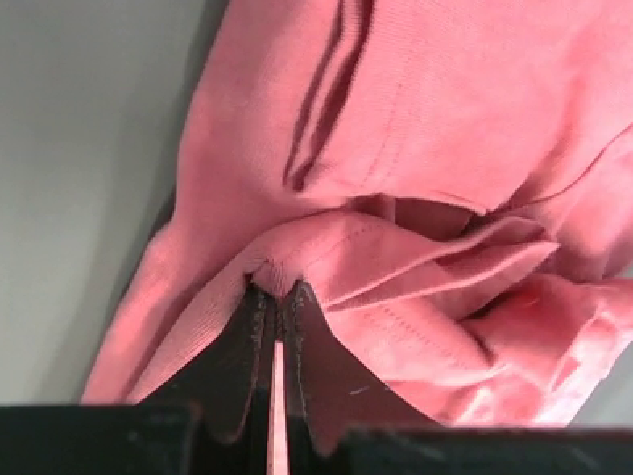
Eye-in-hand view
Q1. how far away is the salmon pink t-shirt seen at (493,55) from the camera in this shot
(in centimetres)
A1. 15.0 centimetres.

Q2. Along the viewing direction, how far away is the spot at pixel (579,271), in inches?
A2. 9.5 inches.

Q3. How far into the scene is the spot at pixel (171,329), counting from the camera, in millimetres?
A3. 170 millimetres.

